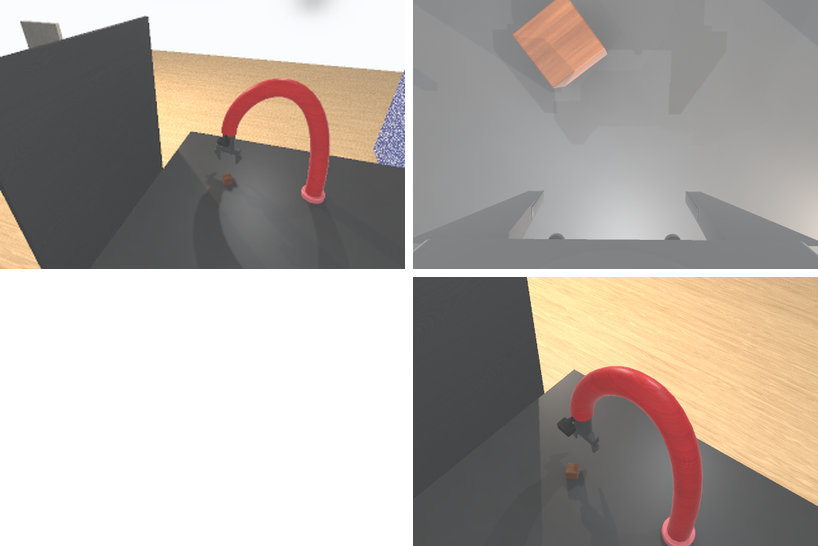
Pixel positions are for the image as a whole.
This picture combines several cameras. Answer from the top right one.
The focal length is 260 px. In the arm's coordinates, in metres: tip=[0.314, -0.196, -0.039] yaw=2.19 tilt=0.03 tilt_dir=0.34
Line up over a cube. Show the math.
Cube: pixel (559, 42)
Going straight down, the gripper lands at: (615, 165)
Gap right in the picture ≈ -0.029 m
Gap up in the picture ≈ 0.078 m
Picture right, in the arm's axes = (cos(yaw), sin(yaw)) = (cos(2.19), sin(2.19)) = (-0.580, 0.814)
Picture up, in the arm's axes = (-sin(yaw), cos(yaw)) = (-0.814, -0.580)
Move = gap right × picture right + gap up × picture up = -0.029 × (-0.580, 0.814) + 0.078 × (-0.814, -0.580) = (-0.047, -0.069) m
Target = tip + move = (0.314, -0.196) + (-0.047, -0.069) = (0.267, -0.265) m
Length of the move = √((-0.047)² + (-0.069)²) = 0.083 m
Lined up before moving (within 0.02 m)? 0.083 ≥ 0.02, so no
